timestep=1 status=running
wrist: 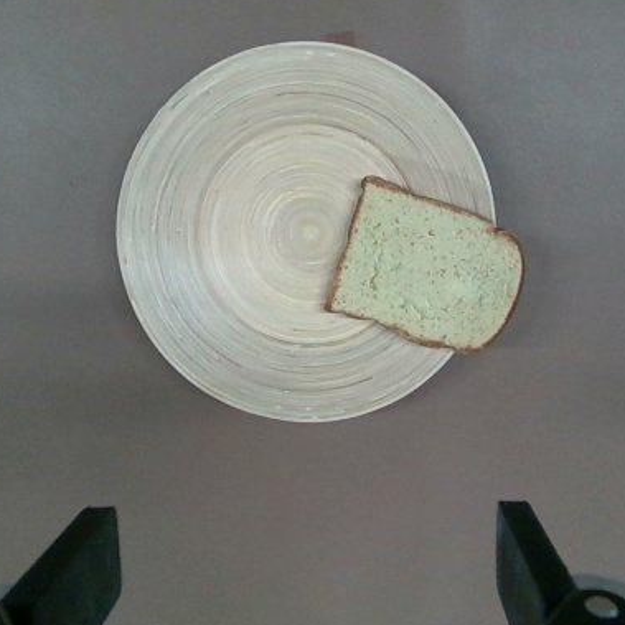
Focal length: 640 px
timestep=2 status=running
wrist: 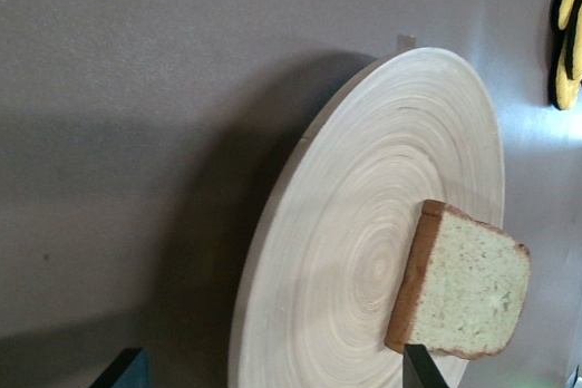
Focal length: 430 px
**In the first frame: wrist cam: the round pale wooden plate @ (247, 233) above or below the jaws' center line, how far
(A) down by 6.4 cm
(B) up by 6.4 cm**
(B) up by 6.4 cm

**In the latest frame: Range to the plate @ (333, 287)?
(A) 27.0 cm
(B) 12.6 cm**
(A) 27.0 cm

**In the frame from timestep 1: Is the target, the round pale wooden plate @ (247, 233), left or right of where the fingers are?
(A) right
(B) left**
(B) left

